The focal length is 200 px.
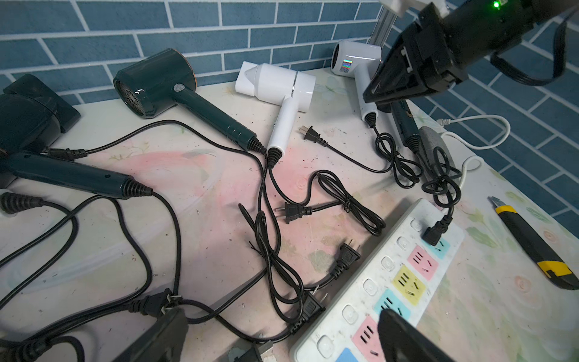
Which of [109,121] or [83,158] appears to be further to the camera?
[109,121]

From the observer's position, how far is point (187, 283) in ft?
0.774

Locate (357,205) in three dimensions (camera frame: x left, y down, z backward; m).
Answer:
(-0.117, 0.017, -0.318)

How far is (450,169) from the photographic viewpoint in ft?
1.169

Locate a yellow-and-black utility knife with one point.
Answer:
[533, 241]

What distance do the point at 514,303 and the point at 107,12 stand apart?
2.361ft

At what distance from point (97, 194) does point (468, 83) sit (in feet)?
2.457

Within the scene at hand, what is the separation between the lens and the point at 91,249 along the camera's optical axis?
238 mm

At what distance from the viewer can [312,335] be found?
0.670ft

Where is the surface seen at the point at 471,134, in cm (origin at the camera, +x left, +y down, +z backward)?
(-46.8, -14.0, -50.2)

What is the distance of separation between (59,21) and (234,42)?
0.260 m

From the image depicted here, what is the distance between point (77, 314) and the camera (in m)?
0.204

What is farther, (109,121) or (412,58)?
(109,121)

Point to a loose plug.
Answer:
(309, 308)

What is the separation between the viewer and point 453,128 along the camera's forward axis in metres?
0.524

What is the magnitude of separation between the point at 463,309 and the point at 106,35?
0.650 m

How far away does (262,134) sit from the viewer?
0.378m

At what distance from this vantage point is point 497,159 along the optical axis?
480 millimetres

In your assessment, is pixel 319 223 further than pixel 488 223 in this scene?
No
